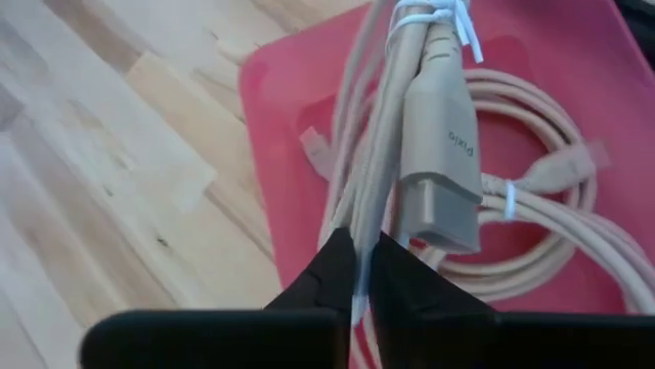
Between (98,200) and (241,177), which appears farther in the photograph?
(98,200)

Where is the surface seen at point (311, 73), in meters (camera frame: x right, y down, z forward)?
(-0.011, -0.075, 0.222)

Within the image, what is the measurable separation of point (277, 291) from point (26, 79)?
35.9 cm

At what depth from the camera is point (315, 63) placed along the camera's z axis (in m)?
0.21

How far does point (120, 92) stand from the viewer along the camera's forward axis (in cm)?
31.1

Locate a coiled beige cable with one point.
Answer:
(410, 154)

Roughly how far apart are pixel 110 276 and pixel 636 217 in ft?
1.22

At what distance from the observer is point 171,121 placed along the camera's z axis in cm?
28.9

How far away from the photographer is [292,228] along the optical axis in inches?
9.11

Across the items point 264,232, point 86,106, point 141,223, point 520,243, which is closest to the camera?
point 520,243

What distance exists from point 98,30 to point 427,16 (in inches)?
14.41

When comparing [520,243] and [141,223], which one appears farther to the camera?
[141,223]

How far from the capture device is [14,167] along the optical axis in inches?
13.00

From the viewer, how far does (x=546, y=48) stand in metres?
0.21

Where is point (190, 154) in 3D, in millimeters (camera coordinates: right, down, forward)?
(-115, -26, 277)

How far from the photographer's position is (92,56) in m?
0.33

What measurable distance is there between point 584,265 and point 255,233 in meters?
0.21

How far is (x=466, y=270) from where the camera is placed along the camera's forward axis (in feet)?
0.63
